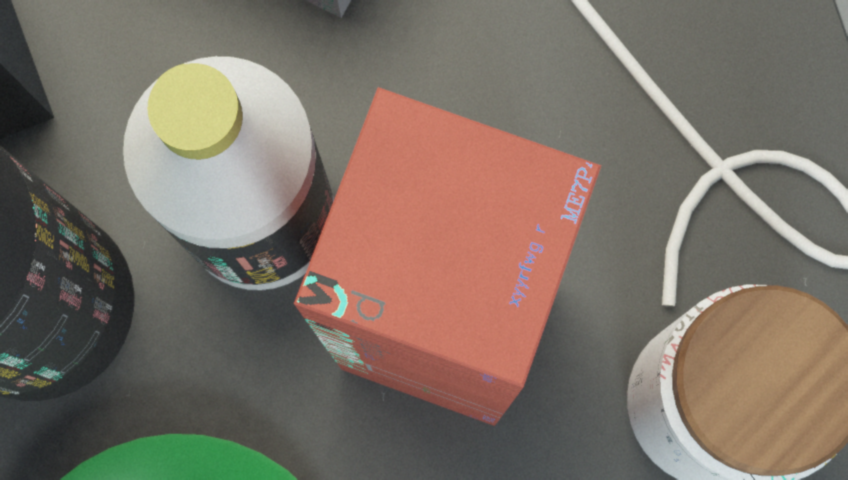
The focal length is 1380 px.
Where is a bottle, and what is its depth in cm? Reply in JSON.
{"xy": [230, 170], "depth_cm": 47.9}
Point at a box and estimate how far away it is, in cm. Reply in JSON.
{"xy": [444, 255], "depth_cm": 41.2}
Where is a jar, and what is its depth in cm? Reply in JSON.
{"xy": [744, 387], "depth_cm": 49.3}
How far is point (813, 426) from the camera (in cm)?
49.0
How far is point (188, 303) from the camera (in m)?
0.620
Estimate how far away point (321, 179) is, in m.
0.551
